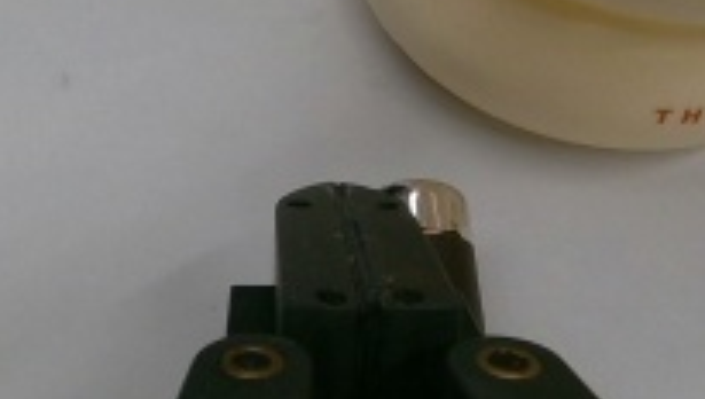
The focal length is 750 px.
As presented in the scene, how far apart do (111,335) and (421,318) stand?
65 millimetres

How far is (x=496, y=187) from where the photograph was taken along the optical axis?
14.2 centimetres

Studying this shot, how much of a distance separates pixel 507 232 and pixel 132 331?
0.224ft

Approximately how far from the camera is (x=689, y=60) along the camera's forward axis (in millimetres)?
119

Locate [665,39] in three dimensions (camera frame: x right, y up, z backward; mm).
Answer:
(46, 24, -117)

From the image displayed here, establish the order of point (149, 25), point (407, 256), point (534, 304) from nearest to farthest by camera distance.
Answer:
point (407, 256) < point (534, 304) < point (149, 25)

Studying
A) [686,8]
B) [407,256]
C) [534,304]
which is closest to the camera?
[407,256]

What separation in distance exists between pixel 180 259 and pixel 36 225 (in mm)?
28

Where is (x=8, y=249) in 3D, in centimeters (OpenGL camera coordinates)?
(-6.1, -0.9, -12.8)

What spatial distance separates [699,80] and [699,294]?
0.037 m

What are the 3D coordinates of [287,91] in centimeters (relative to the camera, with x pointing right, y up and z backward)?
(-1.3, 2.1, -14.9)

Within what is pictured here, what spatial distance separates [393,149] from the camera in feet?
0.472

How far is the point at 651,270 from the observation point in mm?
135

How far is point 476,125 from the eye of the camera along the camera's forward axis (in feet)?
0.486

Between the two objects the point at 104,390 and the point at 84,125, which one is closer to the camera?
the point at 104,390

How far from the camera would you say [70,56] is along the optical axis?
0.150 metres

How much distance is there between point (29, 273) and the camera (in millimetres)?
126

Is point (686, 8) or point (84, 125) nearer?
point (686, 8)

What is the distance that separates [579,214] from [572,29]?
1.41 inches

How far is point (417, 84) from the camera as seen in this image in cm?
15.3

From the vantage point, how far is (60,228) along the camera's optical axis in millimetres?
131

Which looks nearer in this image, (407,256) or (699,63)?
(407,256)

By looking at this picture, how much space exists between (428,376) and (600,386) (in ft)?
0.186
